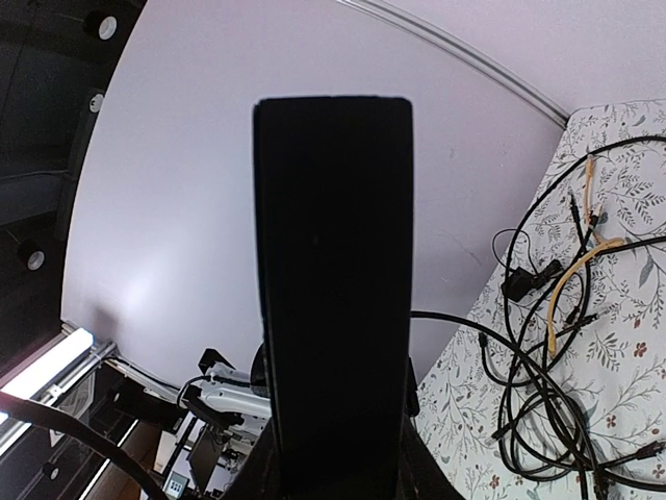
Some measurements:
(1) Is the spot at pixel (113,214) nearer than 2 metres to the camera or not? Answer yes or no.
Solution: Yes.
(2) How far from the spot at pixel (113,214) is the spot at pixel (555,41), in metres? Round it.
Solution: 0.93 metres.
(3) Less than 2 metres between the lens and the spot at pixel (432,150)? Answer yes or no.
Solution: Yes.
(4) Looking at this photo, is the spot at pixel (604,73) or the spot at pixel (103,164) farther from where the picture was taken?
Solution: The spot at pixel (103,164).
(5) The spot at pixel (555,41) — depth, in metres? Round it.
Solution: 0.40 metres.
